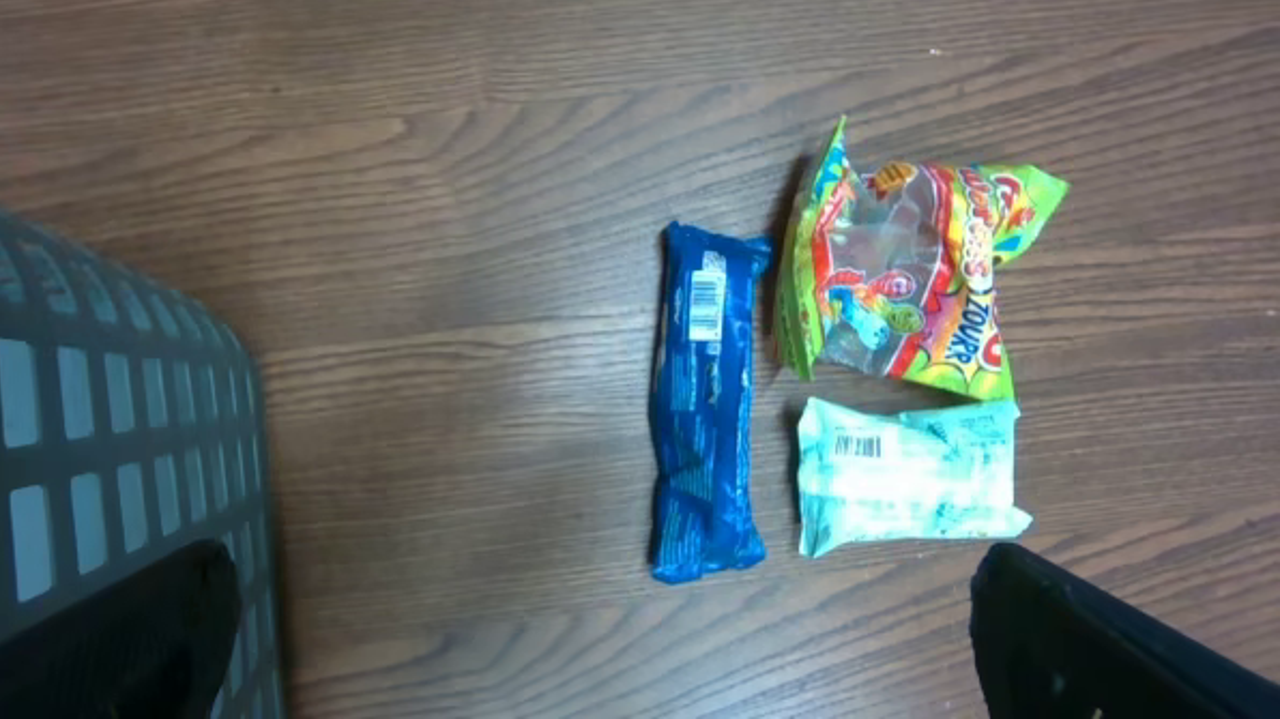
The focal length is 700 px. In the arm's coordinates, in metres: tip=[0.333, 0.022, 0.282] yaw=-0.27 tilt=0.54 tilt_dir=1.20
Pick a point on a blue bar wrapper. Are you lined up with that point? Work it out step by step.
Blue bar wrapper: pixel (705, 539)
Where the gripper would land: (560, 440)
Error right in the image ~ 0.074 m
Error up in the image ~ -0.048 m
Image right, in the arm's axes = (cos(yaw), sin(yaw)) = (cos(-0.27), sin(-0.27)) = (0.964, -0.267)
Image up, in the arm's axes = (-sin(yaw), cos(yaw)) = (0.267, 0.964)
Move = error right * image right + error up * image up = 0.074 * (0.964, -0.267) + (-0.048) * (0.267, 0.964) = (0.059, -0.066) m
Goal = tip + move = (0.333, 0.022) + (0.059, -0.066) = (0.392, -0.044) m
Length of the move = sqrt(0.059**2 + (-0.066)**2) = 0.089 m
Lined up (within 0.02 m)? 0.089 >= 0.02, so no
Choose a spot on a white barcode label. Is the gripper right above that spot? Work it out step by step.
White barcode label: pixel (709, 280)
Where the gripper would land: (560, 440)
Error right in the image ~ 0.076 m
Error up in the image ~ 0.084 m
Image right, in the arm's axes = (cos(yaw), sin(yaw)) = (cos(-0.27), sin(-0.27)) = (0.964, -0.267)
Image up, in the arm's axes = (-sin(yaw), cos(yaw)) = (0.267, 0.964)
Move = error right * image right + error up * image up = 0.076 * (0.964, -0.267) + 0.084 * (0.267, 0.964) = (0.096, 0.061) m
Goal = tip + move = (0.333, 0.022) + (0.096, 0.061) = (0.429, 0.083) m
Length of the move = sqrt(0.096**2 + 0.061**2) = 0.114 m
Lined up (within 0.02 m)? 0.114 >= 0.02, so no
